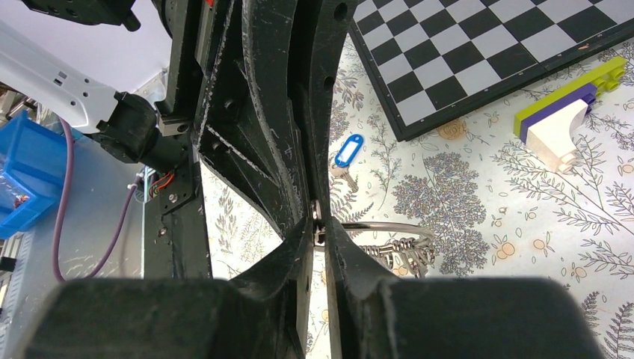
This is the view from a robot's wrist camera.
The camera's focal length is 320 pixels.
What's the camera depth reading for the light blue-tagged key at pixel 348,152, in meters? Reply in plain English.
The depth is 0.407 m.

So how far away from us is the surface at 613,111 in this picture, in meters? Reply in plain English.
Looks like 0.294 m.

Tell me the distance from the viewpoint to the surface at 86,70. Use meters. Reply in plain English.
0.701 m from the camera.

